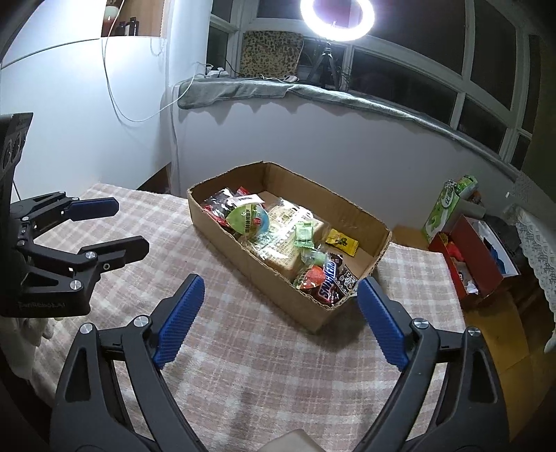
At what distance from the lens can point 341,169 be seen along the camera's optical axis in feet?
2.298

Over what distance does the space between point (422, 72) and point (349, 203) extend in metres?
1.409

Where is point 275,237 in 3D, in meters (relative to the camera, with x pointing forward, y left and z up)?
(0.266, 0.005, -0.022)

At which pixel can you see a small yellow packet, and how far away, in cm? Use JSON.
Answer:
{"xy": [342, 241], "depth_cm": 30.2}

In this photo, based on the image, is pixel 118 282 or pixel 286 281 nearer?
pixel 286 281

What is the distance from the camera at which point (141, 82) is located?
1.547ft

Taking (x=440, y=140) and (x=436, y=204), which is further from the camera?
(x=436, y=204)

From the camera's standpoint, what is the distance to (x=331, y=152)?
0.675m

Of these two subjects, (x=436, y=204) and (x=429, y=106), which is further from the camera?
(x=429, y=106)

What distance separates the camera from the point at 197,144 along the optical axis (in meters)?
0.733

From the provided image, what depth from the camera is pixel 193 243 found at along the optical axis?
29.4 cm

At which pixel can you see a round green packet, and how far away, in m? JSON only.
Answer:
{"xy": [248, 217], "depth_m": 0.255}

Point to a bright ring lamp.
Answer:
(337, 15)

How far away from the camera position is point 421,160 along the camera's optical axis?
61.8 cm

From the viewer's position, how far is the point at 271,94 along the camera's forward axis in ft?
1.929

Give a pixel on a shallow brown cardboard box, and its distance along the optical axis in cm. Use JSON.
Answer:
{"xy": [278, 278], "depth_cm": 19.2}

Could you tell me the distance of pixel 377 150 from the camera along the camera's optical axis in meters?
0.639

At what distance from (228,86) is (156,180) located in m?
0.491

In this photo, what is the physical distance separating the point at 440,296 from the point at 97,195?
69.2cm

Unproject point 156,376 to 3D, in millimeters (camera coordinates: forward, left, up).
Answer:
(42, 35, -45)

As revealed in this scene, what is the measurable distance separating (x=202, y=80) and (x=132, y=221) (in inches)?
23.59
